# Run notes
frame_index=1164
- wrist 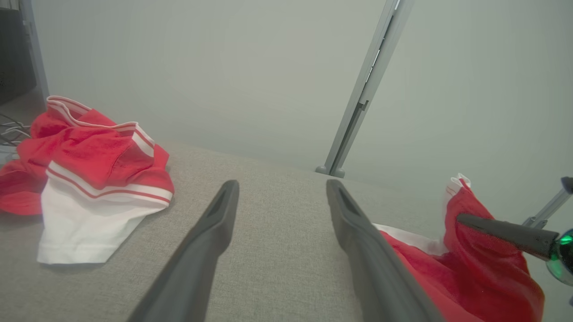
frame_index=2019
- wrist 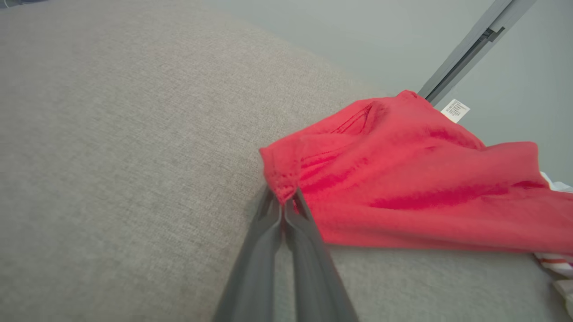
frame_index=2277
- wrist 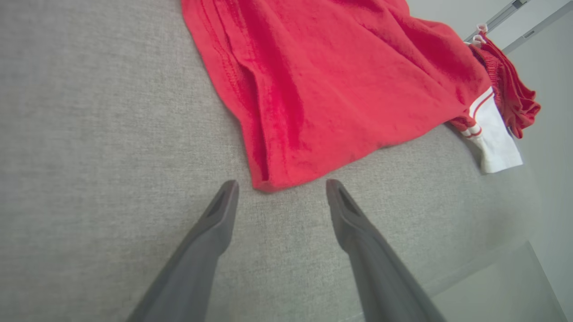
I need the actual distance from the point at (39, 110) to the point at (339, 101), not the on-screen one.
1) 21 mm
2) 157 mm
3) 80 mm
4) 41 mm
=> 2
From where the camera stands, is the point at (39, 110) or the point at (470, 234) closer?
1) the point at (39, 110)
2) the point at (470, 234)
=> 1
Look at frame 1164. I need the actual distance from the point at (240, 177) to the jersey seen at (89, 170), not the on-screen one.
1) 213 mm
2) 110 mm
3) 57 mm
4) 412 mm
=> 1
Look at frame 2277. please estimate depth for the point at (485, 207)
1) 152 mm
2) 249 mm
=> 2
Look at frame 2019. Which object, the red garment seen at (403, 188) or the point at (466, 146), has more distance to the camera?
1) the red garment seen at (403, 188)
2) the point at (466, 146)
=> 2
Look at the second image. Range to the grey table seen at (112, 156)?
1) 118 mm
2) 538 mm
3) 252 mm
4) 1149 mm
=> 1
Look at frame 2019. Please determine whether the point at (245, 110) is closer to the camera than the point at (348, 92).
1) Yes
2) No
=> 1
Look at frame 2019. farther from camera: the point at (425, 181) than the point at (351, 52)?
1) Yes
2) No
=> 2
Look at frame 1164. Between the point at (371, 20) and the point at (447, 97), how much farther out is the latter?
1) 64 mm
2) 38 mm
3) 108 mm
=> 3
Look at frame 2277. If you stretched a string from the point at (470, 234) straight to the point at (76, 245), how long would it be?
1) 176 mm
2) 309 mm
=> 2
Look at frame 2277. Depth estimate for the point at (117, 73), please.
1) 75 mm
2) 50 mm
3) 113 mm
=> 3
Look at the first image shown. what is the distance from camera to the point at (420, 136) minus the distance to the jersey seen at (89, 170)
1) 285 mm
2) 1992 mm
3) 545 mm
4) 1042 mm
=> 3
